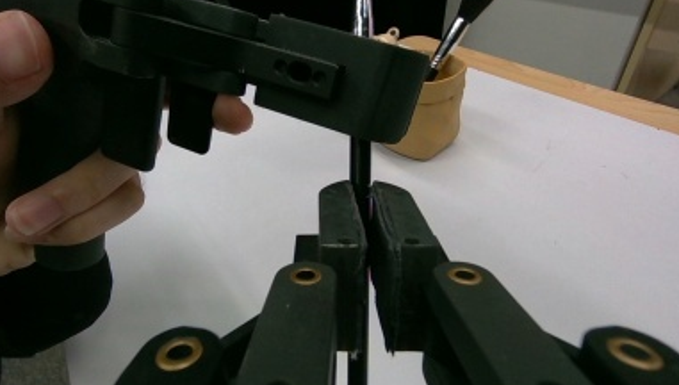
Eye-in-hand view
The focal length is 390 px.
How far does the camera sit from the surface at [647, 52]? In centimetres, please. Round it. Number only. 125
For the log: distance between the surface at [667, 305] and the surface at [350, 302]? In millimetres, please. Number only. 245
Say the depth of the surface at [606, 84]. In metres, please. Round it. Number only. 1.32
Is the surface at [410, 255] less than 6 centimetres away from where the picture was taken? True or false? False.
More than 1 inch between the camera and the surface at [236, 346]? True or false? True.
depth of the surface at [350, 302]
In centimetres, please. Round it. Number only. 8
